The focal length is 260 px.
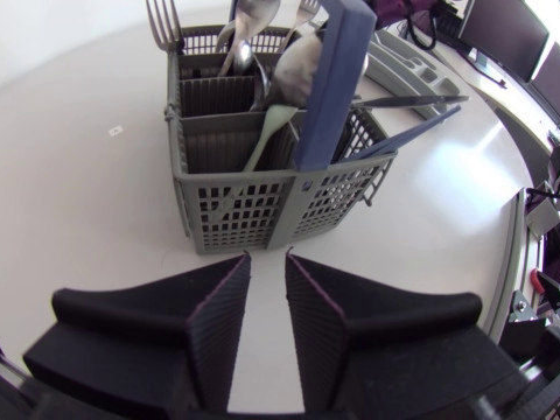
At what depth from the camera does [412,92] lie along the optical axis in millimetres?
406

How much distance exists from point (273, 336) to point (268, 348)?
0.011 m

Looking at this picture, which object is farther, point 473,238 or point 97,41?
point 97,41

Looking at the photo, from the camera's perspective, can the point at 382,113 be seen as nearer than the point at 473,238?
No

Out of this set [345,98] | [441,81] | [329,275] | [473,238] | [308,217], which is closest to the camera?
[329,275]

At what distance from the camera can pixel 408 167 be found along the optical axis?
351mm

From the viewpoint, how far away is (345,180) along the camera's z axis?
192mm

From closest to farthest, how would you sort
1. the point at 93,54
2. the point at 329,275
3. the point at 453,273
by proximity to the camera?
the point at 329,275 < the point at 453,273 < the point at 93,54

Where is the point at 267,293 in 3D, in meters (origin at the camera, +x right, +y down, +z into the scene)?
(-0.010, 0.073, 0.224)

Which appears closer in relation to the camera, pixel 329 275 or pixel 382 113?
pixel 329 275

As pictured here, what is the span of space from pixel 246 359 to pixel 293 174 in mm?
151

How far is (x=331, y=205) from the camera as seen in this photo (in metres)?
0.218

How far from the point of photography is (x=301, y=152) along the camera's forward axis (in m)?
0.151

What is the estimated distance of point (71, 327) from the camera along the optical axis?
0.038 meters

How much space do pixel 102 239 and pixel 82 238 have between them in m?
0.024

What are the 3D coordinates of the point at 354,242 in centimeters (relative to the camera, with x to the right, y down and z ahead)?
(7.7, 3.4, 26.8)

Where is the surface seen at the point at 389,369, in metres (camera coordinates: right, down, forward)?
(0.019, 0.028, 0.038)

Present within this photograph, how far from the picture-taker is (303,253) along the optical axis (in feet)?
0.821

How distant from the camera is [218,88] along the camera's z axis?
23.4cm

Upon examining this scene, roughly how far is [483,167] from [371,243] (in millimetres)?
366

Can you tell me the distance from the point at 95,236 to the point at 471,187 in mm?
538

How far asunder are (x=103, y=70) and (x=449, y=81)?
801 mm

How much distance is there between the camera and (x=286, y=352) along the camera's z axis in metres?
0.199
